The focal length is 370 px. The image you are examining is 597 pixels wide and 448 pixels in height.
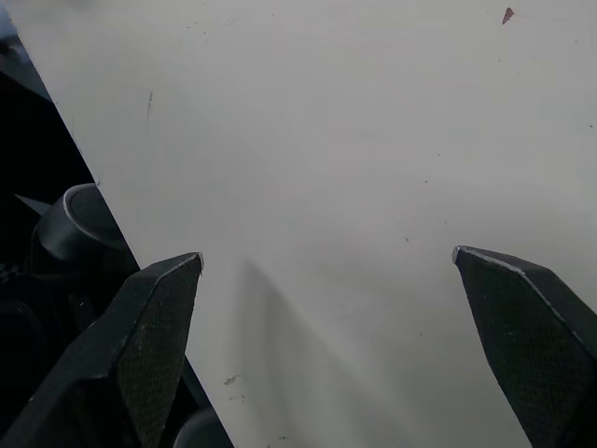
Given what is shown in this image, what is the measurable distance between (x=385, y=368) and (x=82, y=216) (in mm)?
317

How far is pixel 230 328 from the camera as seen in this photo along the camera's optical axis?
0.417 ft

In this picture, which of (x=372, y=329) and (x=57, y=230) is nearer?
(x=372, y=329)

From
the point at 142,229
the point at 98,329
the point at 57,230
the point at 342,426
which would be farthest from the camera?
the point at 57,230

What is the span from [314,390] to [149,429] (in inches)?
2.26

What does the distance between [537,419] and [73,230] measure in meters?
0.351

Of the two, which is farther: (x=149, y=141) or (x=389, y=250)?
(x=149, y=141)

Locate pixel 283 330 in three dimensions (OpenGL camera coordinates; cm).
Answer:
(-0.5, -3.5, -12.1)

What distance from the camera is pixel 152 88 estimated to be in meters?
0.199

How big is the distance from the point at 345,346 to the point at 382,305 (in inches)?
0.68

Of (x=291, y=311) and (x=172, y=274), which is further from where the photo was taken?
(x=291, y=311)

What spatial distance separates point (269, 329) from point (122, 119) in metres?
0.148

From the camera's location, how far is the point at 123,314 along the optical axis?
6.7cm

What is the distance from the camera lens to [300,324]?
12.0cm

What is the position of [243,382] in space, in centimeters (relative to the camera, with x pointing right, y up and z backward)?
(-1.8, -5.2, -12.0)

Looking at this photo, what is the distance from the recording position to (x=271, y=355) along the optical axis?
12.0 centimetres

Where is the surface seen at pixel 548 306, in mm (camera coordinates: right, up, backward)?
(46, -15, -66)

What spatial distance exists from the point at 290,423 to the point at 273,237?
61mm

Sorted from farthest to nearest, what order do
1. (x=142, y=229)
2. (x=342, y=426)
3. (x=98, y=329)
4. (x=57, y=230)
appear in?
1. (x=57, y=230)
2. (x=142, y=229)
3. (x=342, y=426)
4. (x=98, y=329)

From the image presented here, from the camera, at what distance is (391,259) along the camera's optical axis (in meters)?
0.115

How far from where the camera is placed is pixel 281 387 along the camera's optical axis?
11.6cm

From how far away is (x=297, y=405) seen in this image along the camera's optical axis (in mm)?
112

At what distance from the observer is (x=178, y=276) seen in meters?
0.086
